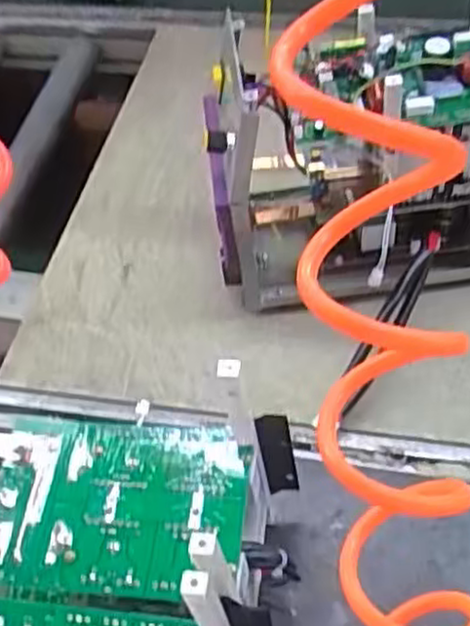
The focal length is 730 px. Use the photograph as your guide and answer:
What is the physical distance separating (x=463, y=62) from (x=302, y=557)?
1.373 ft

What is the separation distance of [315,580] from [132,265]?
38.9cm

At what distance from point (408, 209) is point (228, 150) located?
17.3 centimetres

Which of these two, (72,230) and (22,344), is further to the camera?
(72,230)

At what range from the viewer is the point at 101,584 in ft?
1.413

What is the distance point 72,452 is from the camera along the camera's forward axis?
495 millimetres

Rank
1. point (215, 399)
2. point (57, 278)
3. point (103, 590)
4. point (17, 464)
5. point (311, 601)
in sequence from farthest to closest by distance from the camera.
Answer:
point (57, 278) > point (215, 399) > point (311, 601) > point (17, 464) > point (103, 590)

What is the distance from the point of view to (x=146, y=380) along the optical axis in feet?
2.235

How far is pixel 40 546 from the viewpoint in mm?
453

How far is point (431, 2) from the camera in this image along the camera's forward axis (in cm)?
107.3

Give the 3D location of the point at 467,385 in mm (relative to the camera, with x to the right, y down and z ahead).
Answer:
(210, 66, 650)

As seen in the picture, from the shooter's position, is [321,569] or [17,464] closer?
[17,464]

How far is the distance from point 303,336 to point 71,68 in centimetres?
66.3

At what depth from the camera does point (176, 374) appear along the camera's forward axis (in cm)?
67.8

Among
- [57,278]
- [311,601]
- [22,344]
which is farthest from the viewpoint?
[57,278]

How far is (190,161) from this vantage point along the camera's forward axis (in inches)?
32.46

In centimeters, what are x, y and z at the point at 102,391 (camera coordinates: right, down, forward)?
(-12.3, 7.3, 68.6)

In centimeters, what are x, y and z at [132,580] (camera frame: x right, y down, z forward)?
(-6.0, 15.7, 42.5)

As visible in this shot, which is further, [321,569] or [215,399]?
[215,399]

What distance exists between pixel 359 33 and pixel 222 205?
19.0 centimetres

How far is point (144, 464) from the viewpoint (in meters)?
0.482

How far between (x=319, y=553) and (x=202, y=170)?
1.433 ft

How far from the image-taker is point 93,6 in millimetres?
1102
